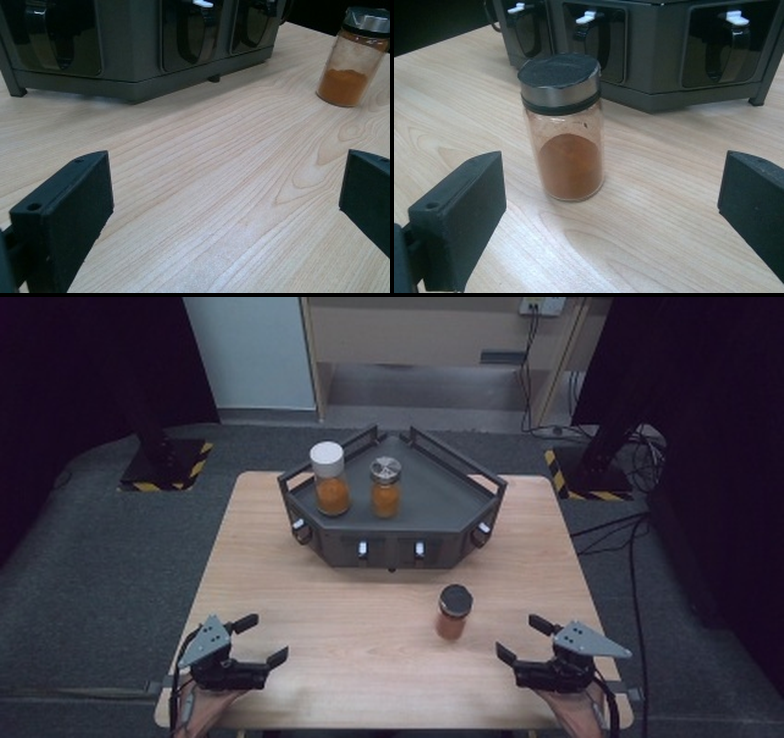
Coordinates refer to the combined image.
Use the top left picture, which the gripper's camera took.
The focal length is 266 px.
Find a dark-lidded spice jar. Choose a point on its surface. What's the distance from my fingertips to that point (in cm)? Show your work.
Where the fingertips would meet: at (219, 164), depth: about 11.4 cm
Dark-lidded spice jar: at (358, 58), depth: about 26.6 cm
Ahead = object depth - fingertip depth = 26.6 - 11.4 = 15.2 cm
Right of the fingertips: about 15.4 cm
Down from the fingertips: about -9.8 cm
Distance = sqrt(ahead^2 + right^2 + down^2) = sqrt(15.2^2 + 15.4^2 + (-9.8)^2) = 23.8 cm
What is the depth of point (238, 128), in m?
0.243
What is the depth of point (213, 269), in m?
0.138
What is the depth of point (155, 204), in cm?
16.7
